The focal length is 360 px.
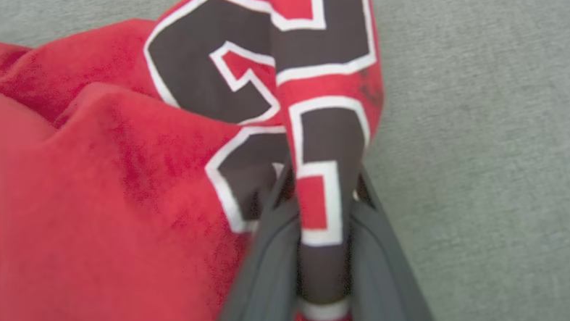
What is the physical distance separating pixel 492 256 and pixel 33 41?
0.231 metres

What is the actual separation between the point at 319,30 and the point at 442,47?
10.2cm

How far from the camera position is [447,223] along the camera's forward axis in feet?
0.466

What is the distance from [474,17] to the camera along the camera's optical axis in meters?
0.158

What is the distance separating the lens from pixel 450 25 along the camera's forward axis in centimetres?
15.8

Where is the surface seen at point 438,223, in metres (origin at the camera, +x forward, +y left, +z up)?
(0.143, -0.063, -0.026)

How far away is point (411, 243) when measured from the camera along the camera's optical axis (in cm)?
14.3

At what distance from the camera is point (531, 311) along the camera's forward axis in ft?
0.428

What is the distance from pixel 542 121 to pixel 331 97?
124 mm

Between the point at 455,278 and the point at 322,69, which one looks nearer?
the point at 322,69

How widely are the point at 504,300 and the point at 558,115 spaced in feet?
0.275

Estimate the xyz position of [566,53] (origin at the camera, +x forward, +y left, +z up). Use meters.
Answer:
(0.150, -0.133, 0.050)

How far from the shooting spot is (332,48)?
8.2 centimetres

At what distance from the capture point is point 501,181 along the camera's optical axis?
0.466ft

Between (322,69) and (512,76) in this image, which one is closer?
(322,69)

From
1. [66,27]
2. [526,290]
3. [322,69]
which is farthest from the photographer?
[66,27]

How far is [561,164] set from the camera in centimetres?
13.9

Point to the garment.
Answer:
(74, 227)
